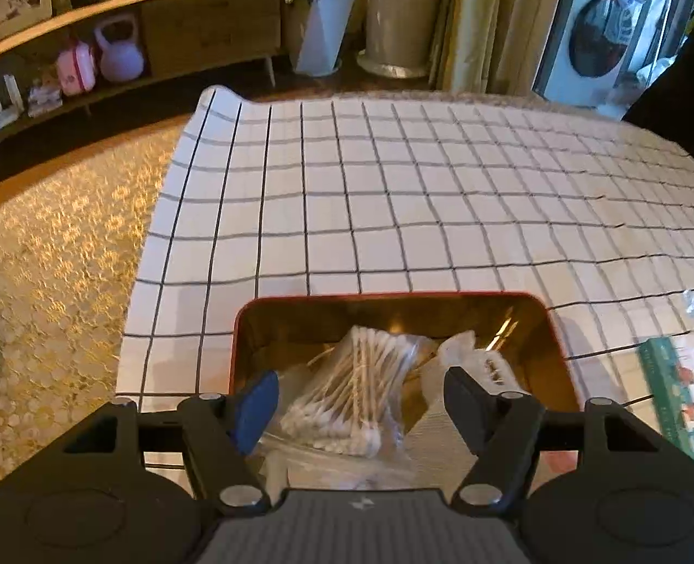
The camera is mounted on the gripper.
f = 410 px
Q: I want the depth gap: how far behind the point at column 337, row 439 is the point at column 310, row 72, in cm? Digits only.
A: 138.0
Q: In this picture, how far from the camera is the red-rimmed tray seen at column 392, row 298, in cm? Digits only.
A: 23.1
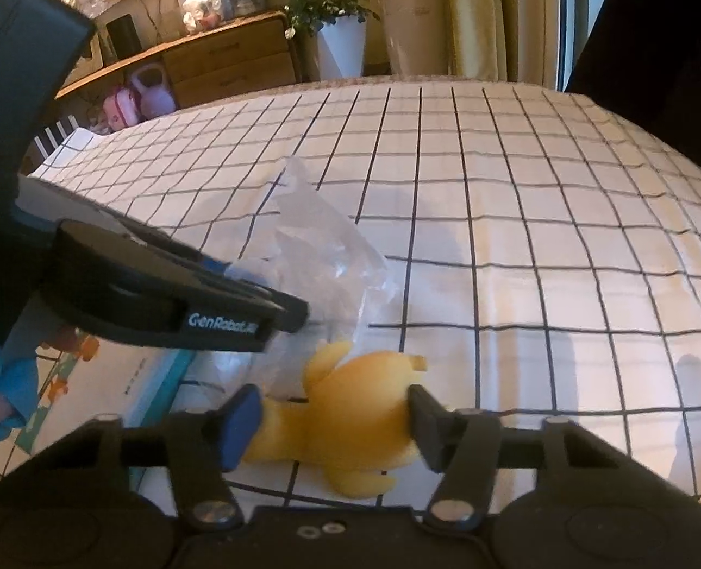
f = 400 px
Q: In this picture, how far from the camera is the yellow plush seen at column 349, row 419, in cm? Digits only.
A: 12.7
